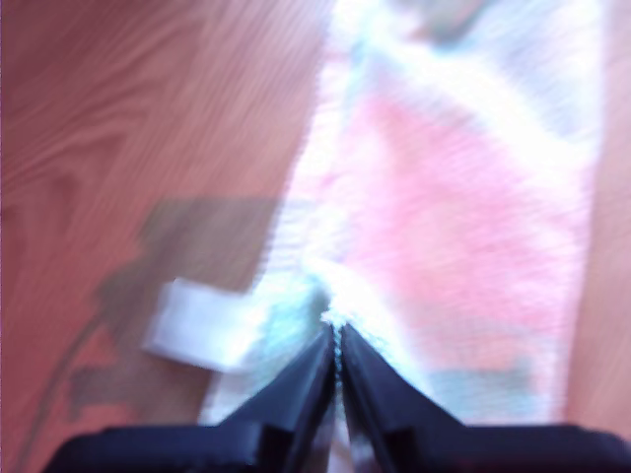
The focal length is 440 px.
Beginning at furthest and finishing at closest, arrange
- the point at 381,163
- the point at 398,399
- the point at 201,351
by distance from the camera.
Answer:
the point at 381,163, the point at 201,351, the point at 398,399

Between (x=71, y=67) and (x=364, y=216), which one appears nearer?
(x=364, y=216)

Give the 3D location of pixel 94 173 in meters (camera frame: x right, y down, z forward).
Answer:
(-0.109, -0.033, 0.215)

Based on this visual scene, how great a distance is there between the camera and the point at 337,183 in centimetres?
20.9

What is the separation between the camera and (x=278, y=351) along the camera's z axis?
0.186m

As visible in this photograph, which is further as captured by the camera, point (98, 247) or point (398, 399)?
point (98, 247)

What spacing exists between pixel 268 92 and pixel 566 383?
0.628 feet

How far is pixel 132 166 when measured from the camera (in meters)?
0.216

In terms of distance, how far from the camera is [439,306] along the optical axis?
0.631 feet

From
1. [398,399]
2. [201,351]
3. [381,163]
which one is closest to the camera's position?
[398,399]

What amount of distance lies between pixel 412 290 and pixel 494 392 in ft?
0.173

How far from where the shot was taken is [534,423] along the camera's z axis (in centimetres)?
18.2

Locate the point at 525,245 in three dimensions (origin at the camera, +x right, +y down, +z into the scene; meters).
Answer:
(0.090, 0.002, 0.199)

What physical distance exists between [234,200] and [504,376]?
0.142 metres

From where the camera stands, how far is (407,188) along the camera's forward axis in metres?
0.204

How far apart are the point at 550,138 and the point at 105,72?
22.2cm

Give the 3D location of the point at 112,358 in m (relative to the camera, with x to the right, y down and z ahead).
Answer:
(-0.090, 0.050, 0.194)

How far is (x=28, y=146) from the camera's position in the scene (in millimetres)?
219

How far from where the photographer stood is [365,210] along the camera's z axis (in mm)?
204

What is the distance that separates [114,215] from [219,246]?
5.2cm

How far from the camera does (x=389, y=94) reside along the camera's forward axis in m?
0.220

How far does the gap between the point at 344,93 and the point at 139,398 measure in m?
0.170

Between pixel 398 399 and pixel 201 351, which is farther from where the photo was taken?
pixel 201 351
